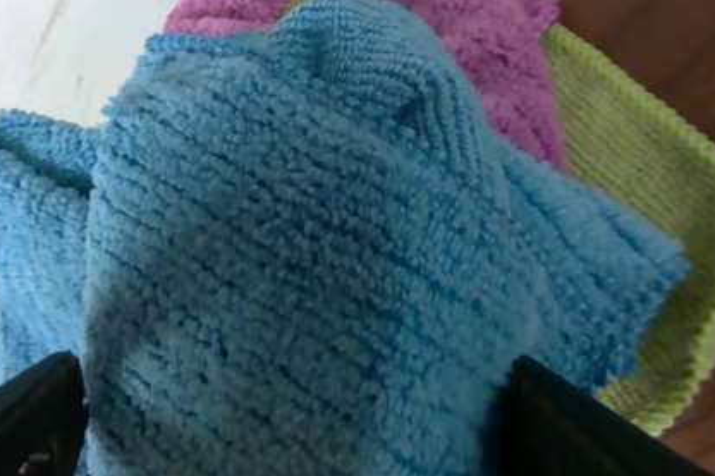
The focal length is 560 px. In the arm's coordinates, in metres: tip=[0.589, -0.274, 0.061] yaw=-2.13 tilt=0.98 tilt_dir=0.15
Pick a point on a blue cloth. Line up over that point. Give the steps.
Blue cloth: at (296, 251)
Spot straight below the gripper: (284, 399)
Error right in the picture ≈ 0.012 m
Error up in the picture ≈ 0.023 m
Picture right, in the arm's axes = (cos(yaw), sin(yaw)) = (cos(-2.13), sin(-2.13)) = (-0.531, -0.848)
Picture up, in the arm's axes = (-sin(yaw), cos(yaw)) = (0.848, -0.531)
Move = error right * picture right + error up * picture up = 0.012 * (-0.531, -0.848) + 0.023 * (0.848, -0.531) = (0.013, -0.022) m
Goal = tip + move = (0.589, -0.274) + (0.013, -0.022) = (0.602, -0.296) m
Distance to move = sqrt(0.013^2 + (-0.022)^2) = 0.026 m
Already lined up (within 0.02 m)? 0.026 >= 0.02, so no
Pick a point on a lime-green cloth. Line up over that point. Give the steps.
Lime-green cloth: at (643, 155)
Spot straight below the gripper: (284, 399)
Error right in the picture ≈ 0.046 m
Error up in the picture ≈ 0.049 m
Picture right, in the arm's axes = (cos(yaw), sin(yaw)) = (cos(-2.13), sin(-2.13)) = (-0.531, -0.848)
Picture up, in the arm's axes = (-sin(yaw), cos(yaw)) = (0.848, -0.531)
Move = error right * picture right + error up * picture up = 0.046 * (-0.531, -0.848) + 0.049 * (0.848, -0.531) = (0.017, -0.065) m
Goal = tip + move = (0.589, -0.274) + (0.017, -0.065) = (0.606, -0.339) m
Distance to move = sqrt(0.017^2 + (-0.065)^2) = 0.067 m
Already lined up (within 0.02 m)? 0.067 >= 0.02, so no
